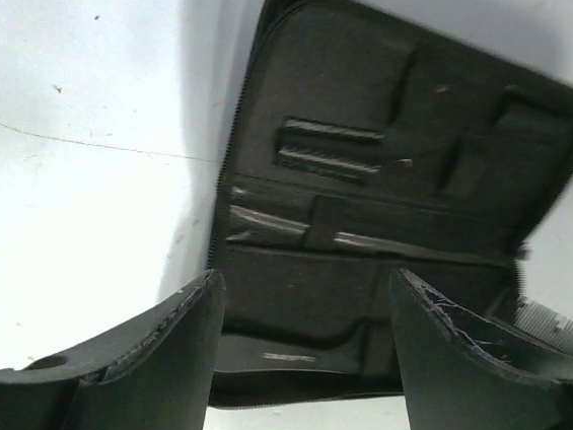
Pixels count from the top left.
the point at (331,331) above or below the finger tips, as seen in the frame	below
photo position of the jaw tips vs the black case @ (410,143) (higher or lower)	lower
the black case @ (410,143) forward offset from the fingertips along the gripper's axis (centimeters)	10.3
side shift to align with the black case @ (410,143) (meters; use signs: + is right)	+0.055
